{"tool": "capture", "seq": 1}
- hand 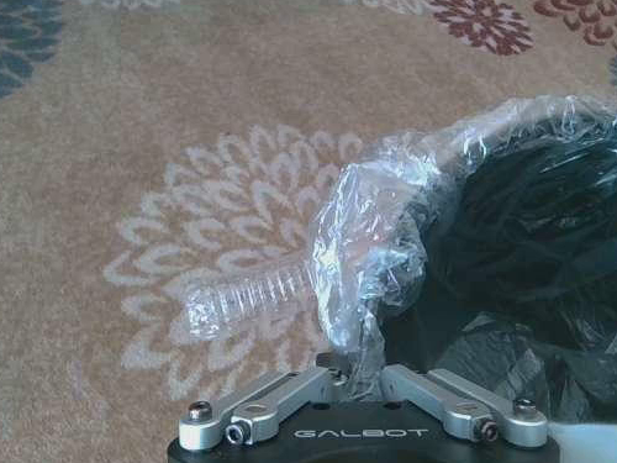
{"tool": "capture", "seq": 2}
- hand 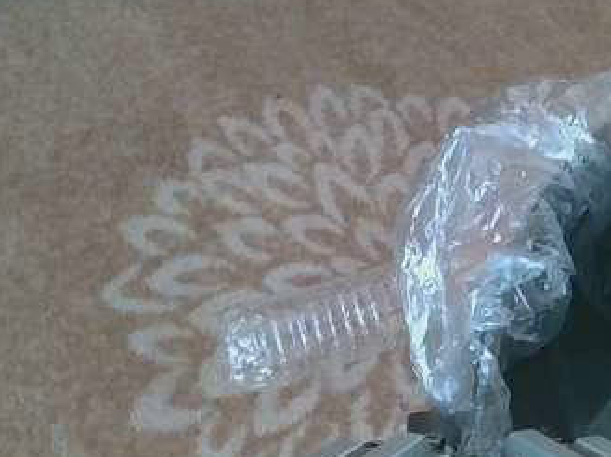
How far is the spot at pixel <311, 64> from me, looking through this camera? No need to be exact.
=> 734mm
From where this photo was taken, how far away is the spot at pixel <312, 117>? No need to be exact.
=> 693mm
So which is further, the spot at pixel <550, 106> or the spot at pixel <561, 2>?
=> the spot at pixel <561, 2>
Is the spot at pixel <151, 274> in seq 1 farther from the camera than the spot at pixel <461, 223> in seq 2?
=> yes
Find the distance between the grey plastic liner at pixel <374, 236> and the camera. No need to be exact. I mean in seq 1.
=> 172mm
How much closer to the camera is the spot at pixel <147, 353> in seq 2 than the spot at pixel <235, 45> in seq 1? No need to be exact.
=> 228mm
